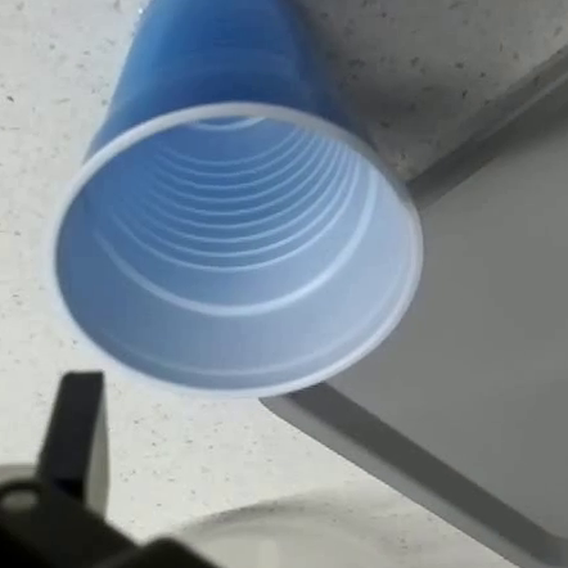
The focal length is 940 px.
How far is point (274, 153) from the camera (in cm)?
30.1
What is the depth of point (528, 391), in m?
0.427
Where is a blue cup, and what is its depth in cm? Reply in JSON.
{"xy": [240, 222], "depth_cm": 29.1}
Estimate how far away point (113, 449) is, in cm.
46.0
